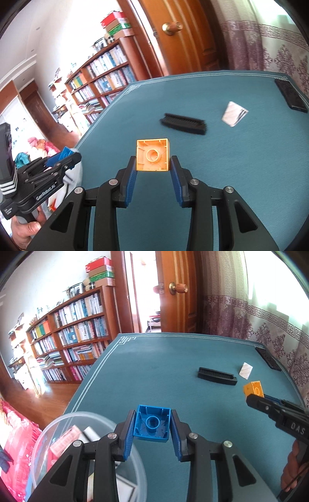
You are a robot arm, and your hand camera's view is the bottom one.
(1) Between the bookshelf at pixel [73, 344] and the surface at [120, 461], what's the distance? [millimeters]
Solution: approximately 1452 mm
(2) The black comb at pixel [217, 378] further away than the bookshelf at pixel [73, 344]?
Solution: no
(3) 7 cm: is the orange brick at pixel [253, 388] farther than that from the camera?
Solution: yes
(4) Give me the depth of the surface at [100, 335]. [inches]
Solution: approximately 41.9 in
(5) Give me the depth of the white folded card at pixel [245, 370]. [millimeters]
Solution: approximately 250 mm
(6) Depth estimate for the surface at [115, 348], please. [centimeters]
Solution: approximately 42.4 cm
